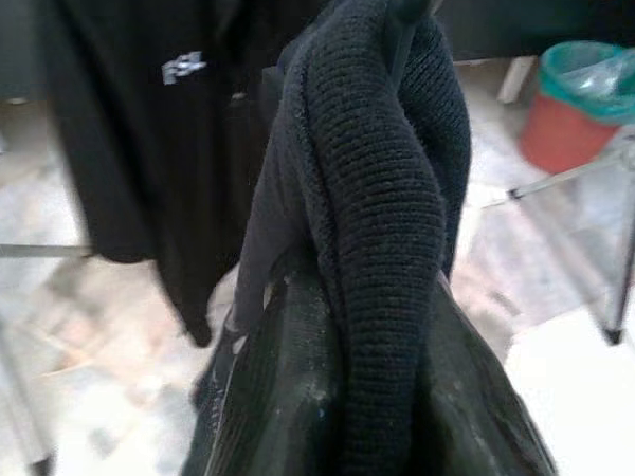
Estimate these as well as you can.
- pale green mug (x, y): not in the image
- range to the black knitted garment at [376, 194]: 6 cm
